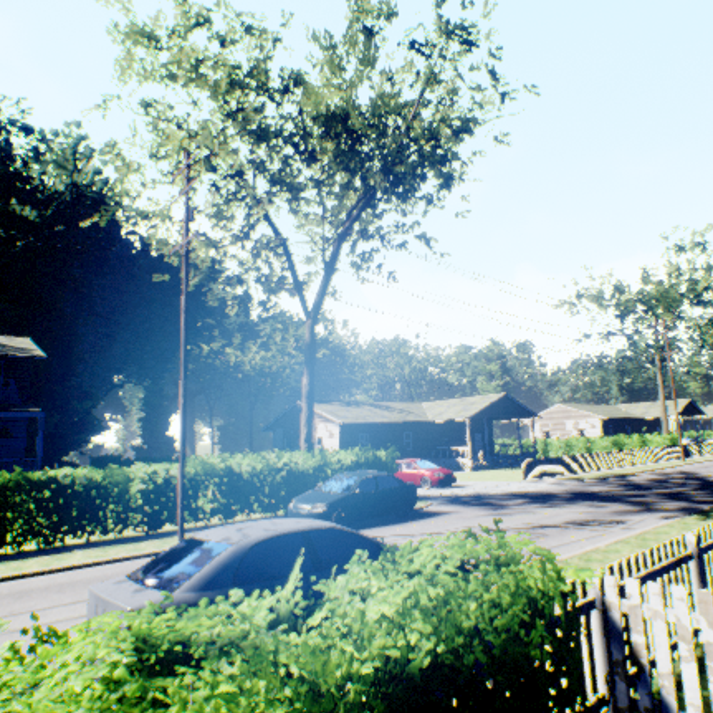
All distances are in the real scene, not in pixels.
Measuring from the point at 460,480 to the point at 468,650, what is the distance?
33029 millimetres

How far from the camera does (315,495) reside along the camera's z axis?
17344 millimetres

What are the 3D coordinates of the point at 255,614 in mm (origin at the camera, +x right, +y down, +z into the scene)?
(-532, 1388, 2896)

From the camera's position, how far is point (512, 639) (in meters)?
2.81

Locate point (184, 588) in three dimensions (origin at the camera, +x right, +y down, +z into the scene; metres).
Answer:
(-1.77, 2.41, 5.65)

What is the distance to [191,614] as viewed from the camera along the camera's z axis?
268 centimetres

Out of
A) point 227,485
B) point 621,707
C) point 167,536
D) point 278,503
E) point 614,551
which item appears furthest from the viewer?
point 278,503

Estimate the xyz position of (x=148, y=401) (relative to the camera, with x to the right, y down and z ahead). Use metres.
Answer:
(-28.52, 6.22, 75.06)

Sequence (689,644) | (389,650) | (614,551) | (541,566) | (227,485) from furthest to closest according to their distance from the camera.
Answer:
(227,485), (614,551), (689,644), (541,566), (389,650)

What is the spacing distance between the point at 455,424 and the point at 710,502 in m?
33.3

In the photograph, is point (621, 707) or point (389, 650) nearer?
point (389, 650)

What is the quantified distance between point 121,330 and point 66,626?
53.1 metres

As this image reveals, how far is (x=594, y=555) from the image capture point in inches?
425

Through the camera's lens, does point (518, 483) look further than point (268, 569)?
Yes

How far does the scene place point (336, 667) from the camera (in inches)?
89.0

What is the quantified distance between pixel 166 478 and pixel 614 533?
1403cm

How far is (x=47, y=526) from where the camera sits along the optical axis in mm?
16037

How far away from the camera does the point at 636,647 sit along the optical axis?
14.8 feet

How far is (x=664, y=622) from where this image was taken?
171 inches

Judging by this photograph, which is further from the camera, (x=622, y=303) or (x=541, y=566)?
(x=622, y=303)

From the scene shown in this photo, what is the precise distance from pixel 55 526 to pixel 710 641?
17028mm

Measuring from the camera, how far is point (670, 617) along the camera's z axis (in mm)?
4330

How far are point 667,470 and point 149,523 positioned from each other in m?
31.7
